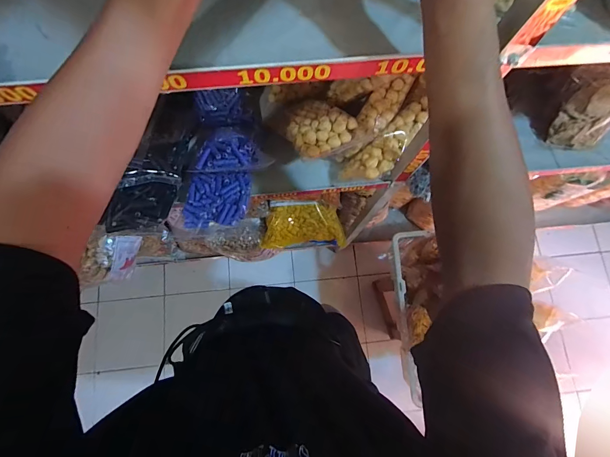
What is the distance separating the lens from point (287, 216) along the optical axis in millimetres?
927

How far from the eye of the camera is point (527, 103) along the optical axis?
74.0cm

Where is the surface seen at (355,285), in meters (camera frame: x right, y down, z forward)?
(0.232, 0.260, 1.487)

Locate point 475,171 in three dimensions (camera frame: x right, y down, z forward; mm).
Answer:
(139, -46, 263)

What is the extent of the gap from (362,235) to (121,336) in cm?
112.7

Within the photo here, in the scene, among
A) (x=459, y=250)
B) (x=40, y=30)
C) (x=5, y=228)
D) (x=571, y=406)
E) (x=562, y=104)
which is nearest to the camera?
(x=5, y=228)

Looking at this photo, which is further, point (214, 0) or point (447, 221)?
point (214, 0)

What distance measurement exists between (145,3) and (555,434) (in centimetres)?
43.4

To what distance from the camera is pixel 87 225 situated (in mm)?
273

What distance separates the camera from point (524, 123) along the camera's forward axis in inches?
27.39

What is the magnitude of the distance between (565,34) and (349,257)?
1.21 meters

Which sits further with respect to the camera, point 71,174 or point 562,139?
point 562,139

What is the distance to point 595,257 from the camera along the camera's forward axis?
61.94 inches

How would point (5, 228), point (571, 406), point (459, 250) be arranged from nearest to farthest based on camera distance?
point (5, 228) → point (459, 250) → point (571, 406)

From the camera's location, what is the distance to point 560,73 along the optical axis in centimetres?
66.7

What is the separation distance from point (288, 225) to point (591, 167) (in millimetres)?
705

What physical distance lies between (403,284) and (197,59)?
30.72 inches

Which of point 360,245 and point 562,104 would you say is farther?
point 360,245

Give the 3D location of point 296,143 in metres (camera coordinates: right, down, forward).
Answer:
(-0.015, -0.146, 0.552)

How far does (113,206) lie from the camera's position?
0.58 m

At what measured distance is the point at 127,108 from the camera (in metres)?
0.25

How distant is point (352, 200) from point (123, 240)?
28.70 inches

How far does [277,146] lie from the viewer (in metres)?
0.68
